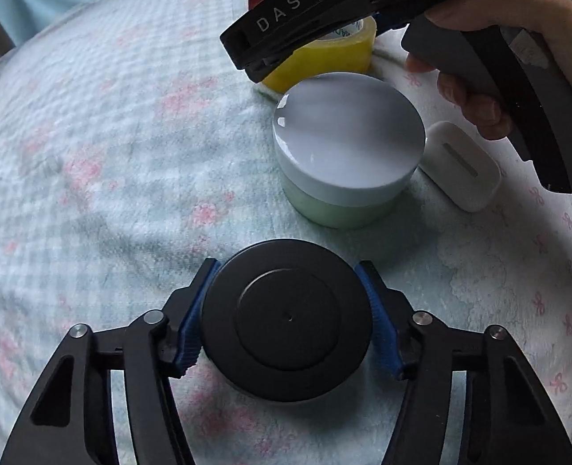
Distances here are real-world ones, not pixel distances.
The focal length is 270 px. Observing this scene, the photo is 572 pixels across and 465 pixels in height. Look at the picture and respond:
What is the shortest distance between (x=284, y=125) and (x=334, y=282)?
2.57 inches

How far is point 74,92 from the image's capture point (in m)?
0.183

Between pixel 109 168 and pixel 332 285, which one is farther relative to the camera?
pixel 109 168

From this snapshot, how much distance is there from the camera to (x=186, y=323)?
0.080 metres

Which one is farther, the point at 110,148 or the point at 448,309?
the point at 110,148

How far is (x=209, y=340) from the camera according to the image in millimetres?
79

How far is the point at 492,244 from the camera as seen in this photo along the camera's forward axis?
0.394 feet

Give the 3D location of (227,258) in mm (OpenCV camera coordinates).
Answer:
(-27, 12, 124)

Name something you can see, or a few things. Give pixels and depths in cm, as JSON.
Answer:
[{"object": "black-lidded jar", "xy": [289, 324], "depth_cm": 8.0}, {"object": "white-lidded pale green jar", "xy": [349, 137], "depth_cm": 10.2}, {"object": "tape roll", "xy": [325, 53], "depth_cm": 13.5}, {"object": "white earbud case", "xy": [460, 166], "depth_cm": 12.9}]

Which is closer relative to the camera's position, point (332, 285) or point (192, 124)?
point (332, 285)

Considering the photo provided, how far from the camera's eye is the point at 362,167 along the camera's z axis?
0.097 meters

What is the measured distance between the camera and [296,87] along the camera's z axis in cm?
11.4

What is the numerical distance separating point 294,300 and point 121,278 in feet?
0.308

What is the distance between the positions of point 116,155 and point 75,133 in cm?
6.6

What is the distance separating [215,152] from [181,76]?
0.091 meters

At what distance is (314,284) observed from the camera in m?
0.084

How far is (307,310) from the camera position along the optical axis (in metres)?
0.082

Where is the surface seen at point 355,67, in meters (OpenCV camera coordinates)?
(0.046, -0.105, 0.149)
